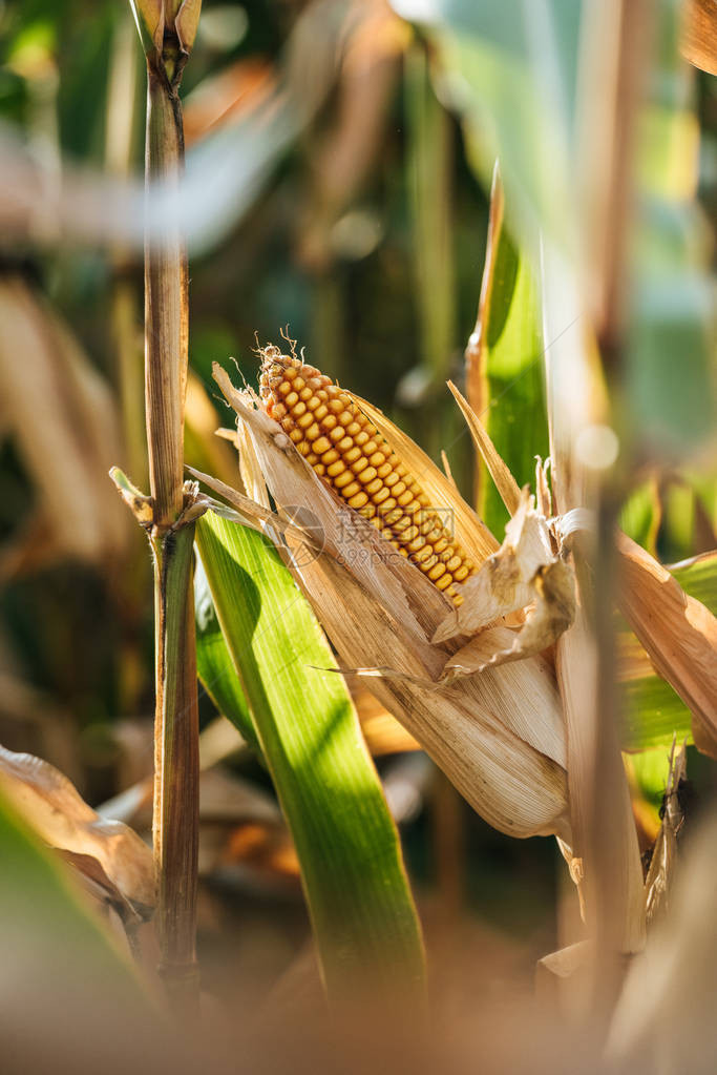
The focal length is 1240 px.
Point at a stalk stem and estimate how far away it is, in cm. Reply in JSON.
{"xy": [175, 554], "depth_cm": 45.3}
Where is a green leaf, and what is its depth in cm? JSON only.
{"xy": [317, 766], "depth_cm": 50.4}
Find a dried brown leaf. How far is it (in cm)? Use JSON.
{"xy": [518, 590], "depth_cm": 44.8}
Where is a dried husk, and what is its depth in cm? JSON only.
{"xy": [402, 624], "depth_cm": 47.7}
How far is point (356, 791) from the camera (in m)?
0.506
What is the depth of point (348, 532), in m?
0.471
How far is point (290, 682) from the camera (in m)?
0.497
